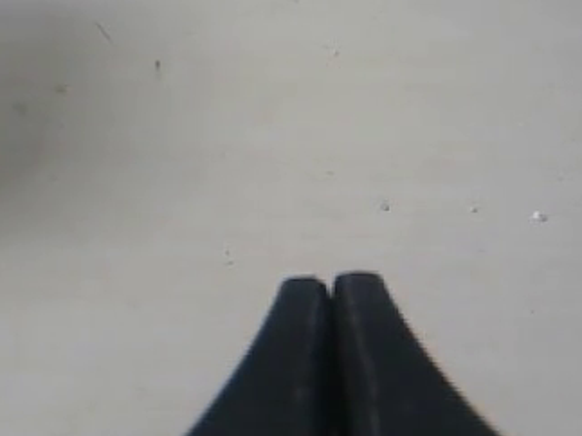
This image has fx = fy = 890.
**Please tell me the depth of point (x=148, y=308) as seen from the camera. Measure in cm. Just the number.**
37.5

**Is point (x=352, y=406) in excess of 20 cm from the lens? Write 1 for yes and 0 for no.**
0

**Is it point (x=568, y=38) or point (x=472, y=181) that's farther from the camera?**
point (x=568, y=38)

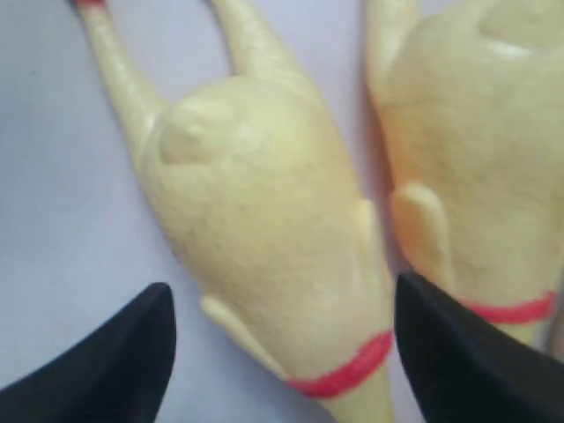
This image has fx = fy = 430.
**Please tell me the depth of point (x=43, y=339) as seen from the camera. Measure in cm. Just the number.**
22.4

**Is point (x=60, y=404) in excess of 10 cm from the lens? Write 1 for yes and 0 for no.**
0

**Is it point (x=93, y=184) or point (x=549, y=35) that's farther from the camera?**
point (x=93, y=184)

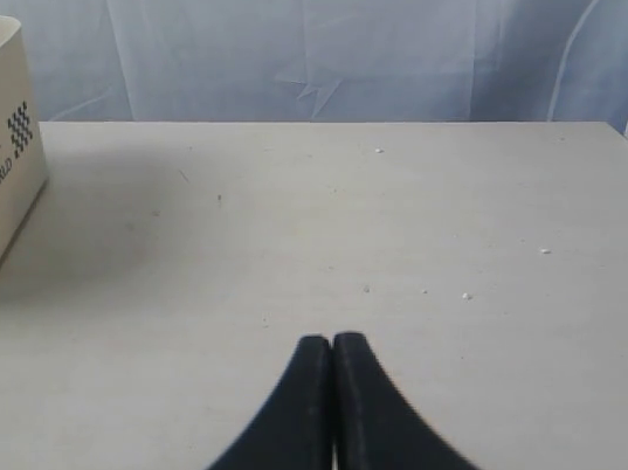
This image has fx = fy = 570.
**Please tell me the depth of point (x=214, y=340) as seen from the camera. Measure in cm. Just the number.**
38.0

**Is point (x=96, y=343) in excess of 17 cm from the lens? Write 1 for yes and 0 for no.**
1

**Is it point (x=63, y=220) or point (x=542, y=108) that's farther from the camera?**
point (x=542, y=108)

